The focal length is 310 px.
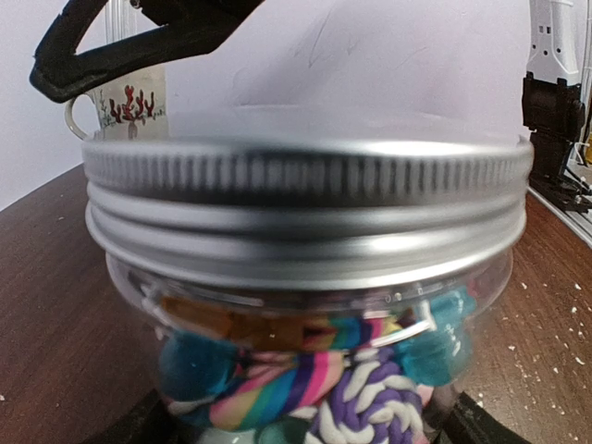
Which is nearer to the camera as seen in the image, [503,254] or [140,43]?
[140,43]

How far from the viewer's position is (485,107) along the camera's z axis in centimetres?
50.7

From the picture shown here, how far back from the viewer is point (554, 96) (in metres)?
0.273

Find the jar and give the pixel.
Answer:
(305, 305)

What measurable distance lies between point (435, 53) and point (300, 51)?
0.252 m

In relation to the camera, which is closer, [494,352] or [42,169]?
[494,352]

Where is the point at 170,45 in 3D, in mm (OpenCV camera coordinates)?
(-44, -61, 84)

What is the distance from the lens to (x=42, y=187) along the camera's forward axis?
0.357 m

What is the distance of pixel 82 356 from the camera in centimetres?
12.5

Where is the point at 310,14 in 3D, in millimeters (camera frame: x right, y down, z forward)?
(12, -394, 472)

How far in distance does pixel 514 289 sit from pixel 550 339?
0.150ft

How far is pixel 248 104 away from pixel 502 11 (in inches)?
21.27

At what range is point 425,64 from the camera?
48.9cm

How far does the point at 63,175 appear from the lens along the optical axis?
1.310ft

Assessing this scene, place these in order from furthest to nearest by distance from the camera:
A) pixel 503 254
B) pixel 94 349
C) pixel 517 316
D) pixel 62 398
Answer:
pixel 503 254
pixel 517 316
pixel 94 349
pixel 62 398

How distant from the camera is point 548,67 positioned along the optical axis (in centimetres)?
26.2

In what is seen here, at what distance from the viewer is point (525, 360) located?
0.124m

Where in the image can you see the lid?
[305,185]

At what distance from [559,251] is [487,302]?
0.406 ft
